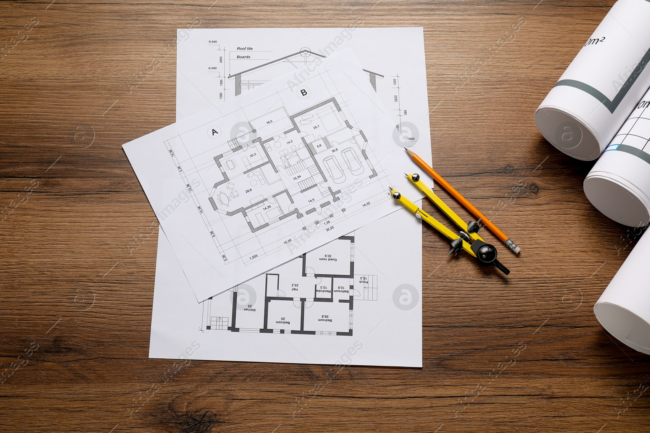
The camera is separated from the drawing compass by 54.6 cm.
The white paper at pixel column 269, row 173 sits 57.4 cm from the camera.
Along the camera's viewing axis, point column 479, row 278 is 55.2 cm out.
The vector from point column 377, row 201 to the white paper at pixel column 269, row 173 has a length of 13.1 cm.
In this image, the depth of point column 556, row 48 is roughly 58.7 cm.
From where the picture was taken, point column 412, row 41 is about 58.8 cm away.
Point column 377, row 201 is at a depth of 56.6 cm.
